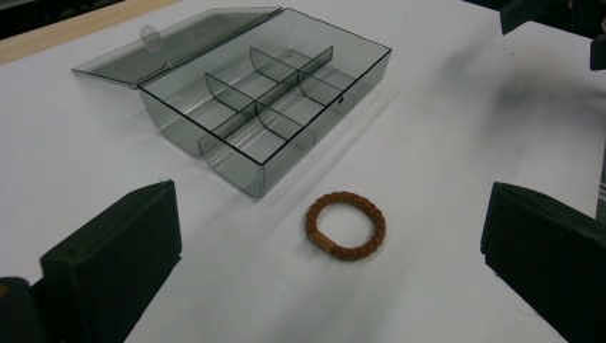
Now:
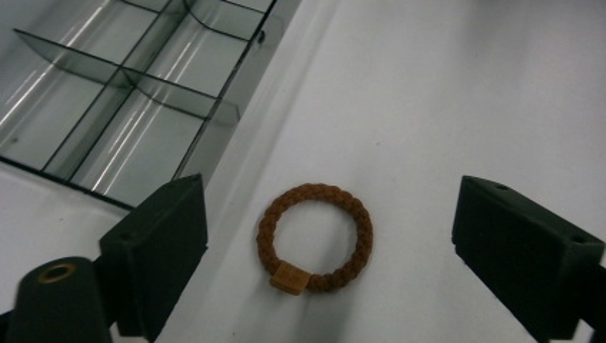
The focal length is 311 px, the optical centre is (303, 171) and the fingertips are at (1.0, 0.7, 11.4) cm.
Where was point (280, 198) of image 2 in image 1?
[328, 194]
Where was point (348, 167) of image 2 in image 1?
[377, 191]
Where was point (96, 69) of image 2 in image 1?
[238, 101]
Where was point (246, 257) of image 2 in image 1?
[296, 226]
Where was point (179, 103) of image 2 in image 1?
[278, 129]
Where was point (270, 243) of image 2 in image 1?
[315, 219]
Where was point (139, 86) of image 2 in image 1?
[259, 115]
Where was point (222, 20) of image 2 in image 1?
[315, 93]
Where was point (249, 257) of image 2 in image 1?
[298, 227]
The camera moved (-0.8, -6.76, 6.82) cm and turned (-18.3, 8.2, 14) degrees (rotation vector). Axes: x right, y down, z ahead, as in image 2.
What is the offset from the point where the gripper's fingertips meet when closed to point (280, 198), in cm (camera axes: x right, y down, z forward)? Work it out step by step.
Same point in image 1: (328, 194)
Lens distortion: small
Corrected for the turn = (328, 194) rotated by (18.3, -8.2, -14) degrees = (276, 92)
Disparity in y = 92 - 198 = -106 px
Pixels from centre = 92 - 171 = -79 px
Depth = (focal length × move down - pixels from centre × move ahead) / disparity = (311 × (-6.76) - (-79) × 6.82) / (-106) = (-2102.36 - (-538.78)) / (-106) = -1563.58 / (-106) = 14.8 cm
Right of the camera = (x - centre x) × depth / focal length = (280 - 303) × 14.8 / 311 = -1.1 cm
Down from the camera = (y - centre y) × depth / focal length = (198 - 171) × 14.8 / 311 = 1.3 cm
From the fingertips = (right, down, depth) - fingertips = (-1.1, 1.3, 14.8) - (1.0, 0.7, 11.4) = (-2.1, 0.6, 3.4) cm
Would the fingertips close on that exact spot? no
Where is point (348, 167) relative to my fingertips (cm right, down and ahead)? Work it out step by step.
Same point in image 1: (377, 191)
Lens distortion: small
Corrected for the turn = (377, 191) rotated by (18.3, -8.2, -14) degrees = (324, 78)
Disparity in y = 78 - 167 = -89 px
Pixels from centre = 78 - 171 = -93 px
Depth = (focal length × move down - pixels from centre × move ahead) / disparity = (311 × (-6.76) - (-93) × 6.82) / (-89) = (-2102.36 - (-634.26)) / (-89) = -1468.1 / (-89) = 16.5 cm
Right of the camera = (x - centre x) × depth / focal length = (348 - 303) × 16.5 / 311 = 2.4 cm
Down from the camera = (y - centre y) × depth / focal length = (167 - 171) × 16.5 / 311 = -0.2 cm
From the fingertips = (right, down, depth) - fingertips = (2.4, -0.2, 16.5) - (1.0, 0.7, 11.4) = (1.4, -0.9, 5.1) cm
Would the fingertips close on that exact spot? no
